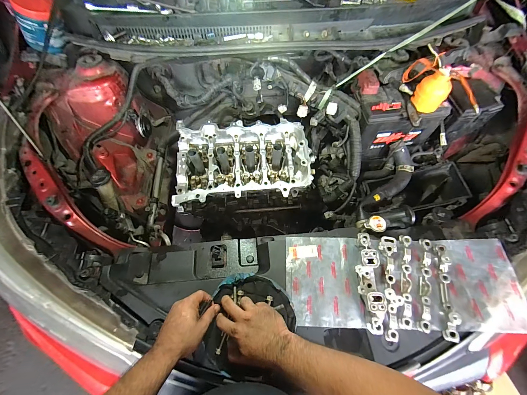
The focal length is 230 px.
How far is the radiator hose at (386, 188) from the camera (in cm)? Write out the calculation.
Opposite edges: (403, 141), (358, 227)
Actual span ≈ 28.0 cm
Span in the image = √((403 - 358)² + (227 - 141)²) = 97 px
Distance from the camera = focal length × actual span / span in the image = 230 × 28.0 / 97 = 66.4 cm
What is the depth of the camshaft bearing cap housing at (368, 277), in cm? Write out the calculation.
Opposite edges: (362, 232), (378, 334)
Actual span ≈ 21.4 cm
Span in the image = √((378 - 362)² + (334 - 232)²) = 103 px
Distance from the camera = focal length × actual span / span in the image = 230 × 21.4 / 103 = 47.8 cm
